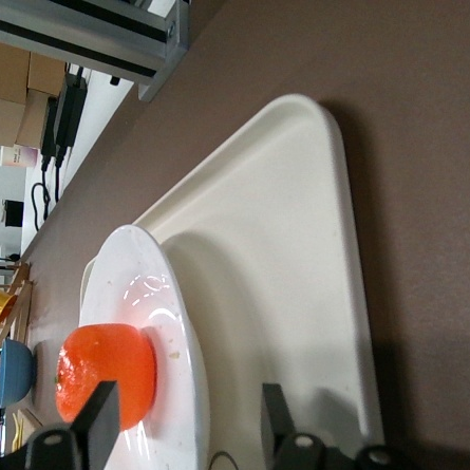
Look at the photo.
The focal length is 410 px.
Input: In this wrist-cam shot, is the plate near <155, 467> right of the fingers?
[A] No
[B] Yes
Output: [A] No
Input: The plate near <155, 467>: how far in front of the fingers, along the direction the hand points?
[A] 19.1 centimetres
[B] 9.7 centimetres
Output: [B] 9.7 centimetres
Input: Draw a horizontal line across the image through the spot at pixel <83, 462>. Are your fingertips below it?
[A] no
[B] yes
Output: [A] no
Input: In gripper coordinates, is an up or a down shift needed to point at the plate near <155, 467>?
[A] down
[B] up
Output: [A] down
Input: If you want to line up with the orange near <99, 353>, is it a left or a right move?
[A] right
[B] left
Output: [B] left
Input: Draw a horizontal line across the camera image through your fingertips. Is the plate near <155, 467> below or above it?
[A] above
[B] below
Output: [B] below
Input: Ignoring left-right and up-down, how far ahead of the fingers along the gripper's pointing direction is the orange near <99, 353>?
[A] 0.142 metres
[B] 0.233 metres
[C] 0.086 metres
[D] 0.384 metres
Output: [C] 0.086 metres
